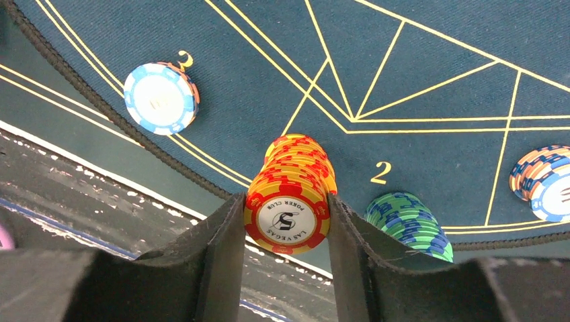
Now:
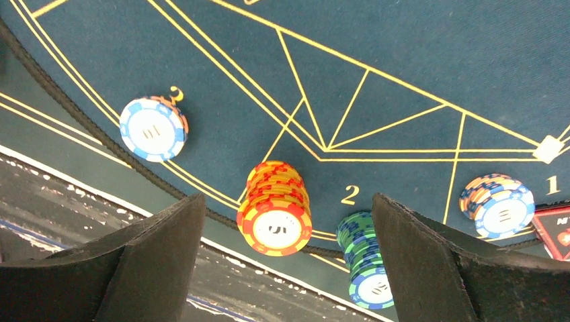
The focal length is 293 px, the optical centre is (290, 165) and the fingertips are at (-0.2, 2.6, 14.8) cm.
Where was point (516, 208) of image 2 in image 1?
out of view
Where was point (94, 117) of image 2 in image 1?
[98, 88]
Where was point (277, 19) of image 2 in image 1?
out of view
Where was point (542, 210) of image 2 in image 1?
out of view
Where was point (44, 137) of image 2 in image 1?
[49, 113]
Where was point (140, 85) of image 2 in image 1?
[146, 50]
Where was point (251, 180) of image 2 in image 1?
[269, 156]
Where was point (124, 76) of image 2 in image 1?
[127, 40]
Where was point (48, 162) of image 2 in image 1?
[54, 141]
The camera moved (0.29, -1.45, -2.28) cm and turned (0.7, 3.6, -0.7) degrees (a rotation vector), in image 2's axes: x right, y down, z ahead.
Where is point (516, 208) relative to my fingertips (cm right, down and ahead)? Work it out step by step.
Same point in image 1: out of view, so can't triangulate
Depth ≈ 20.1 cm
Right of the camera ≈ 15.7 cm
Down from the camera ≈ 3.1 cm
Offset = (right, down, depth) − fingertips = (15.7, 3.1, 20.1) − (-0.2, 2.6, 14.8) = (15.9, 0.5, 5.3) cm
Is that point where the fingertips would close? no
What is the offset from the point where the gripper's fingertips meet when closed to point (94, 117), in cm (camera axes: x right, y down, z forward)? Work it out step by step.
Same point in image 1: (98, 88)
Lens distortion: small
Corrected for the turn = (98, 88) rotated by (-0.7, -3.6, 0.7) degrees = (72, 86)
Shift in y = 86 − 117 = -31 px
Pixels from centre = 86 − 165 = -79 px
Depth = (focal length × move down − pixels from centre × move ahead) ÷ shift = (293 × (-1.45) − (-79) × (-2.28)) ÷ (-31) = (-424.85 − 180.12) ÷ (-31) = -604.97 ÷ (-31) = 19.5 cm
Right of the camera ≈ -13.2 cm
Down from the camera ≈ -3.2 cm
Offset = (right, down, depth) − fingertips = (-13.2, -3.2, 19.5) − (-0.2, 2.6, 14.8) = (-13.0, -5.8, 4.7) cm
Is that point where the fingertips would close? no
